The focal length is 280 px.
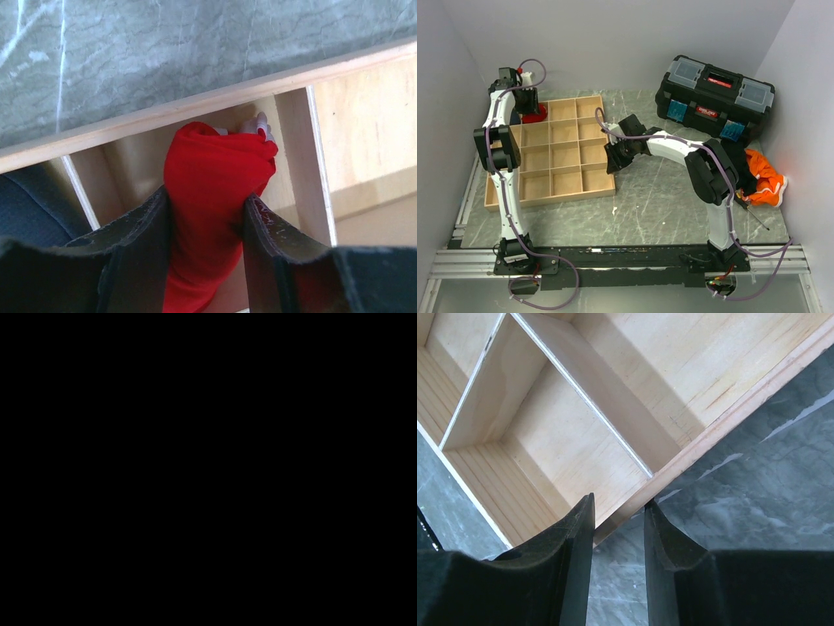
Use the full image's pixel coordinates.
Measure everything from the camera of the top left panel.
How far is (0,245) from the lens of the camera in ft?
0.115

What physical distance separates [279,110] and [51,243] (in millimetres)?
146

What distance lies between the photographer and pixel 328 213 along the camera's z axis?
0.465 ft

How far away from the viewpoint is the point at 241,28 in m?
0.160

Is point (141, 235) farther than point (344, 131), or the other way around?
point (344, 131)

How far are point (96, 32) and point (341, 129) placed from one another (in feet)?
0.516

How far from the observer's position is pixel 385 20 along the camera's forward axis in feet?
0.553

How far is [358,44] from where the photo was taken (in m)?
0.170

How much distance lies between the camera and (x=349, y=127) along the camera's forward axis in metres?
0.180

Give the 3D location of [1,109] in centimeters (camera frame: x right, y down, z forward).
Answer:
(-11.2, -2.5, 15.5)

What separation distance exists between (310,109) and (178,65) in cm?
7.8

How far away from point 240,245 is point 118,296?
0.257ft

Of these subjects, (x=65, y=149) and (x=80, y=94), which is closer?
(x=65, y=149)

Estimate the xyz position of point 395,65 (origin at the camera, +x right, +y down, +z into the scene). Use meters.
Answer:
(0.120, -0.059, 0.174)

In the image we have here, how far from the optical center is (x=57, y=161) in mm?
162

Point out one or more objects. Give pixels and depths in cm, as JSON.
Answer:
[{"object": "red underwear", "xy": [213, 183], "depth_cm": 11.9}]

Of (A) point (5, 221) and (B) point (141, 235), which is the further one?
(A) point (5, 221)

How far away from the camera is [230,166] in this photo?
11.8cm
